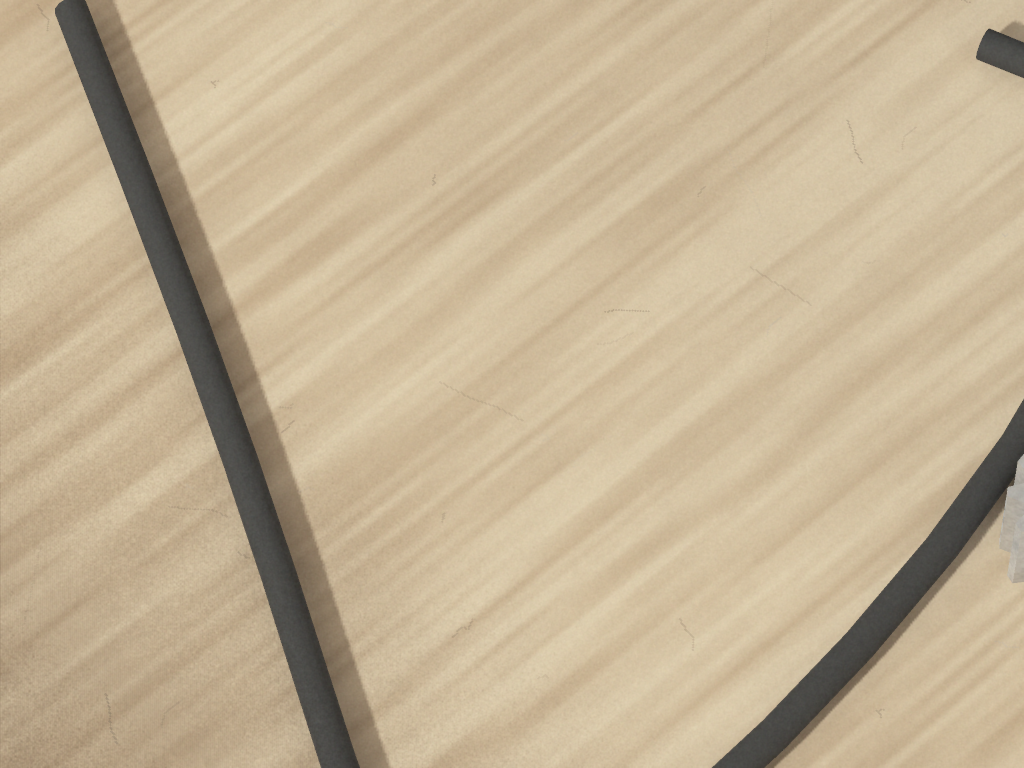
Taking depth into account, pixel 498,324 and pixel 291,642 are 81 millimeters apart.
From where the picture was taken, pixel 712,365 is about 886 millimeters away.
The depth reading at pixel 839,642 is 849 millimeters.
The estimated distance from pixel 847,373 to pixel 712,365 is 26 millimeters.
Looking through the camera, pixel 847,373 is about 885 millimeters away.
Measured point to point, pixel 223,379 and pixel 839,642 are 127 millimeters apart.
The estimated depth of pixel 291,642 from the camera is 850 millimeters.
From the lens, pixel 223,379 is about 879 millimeters away.
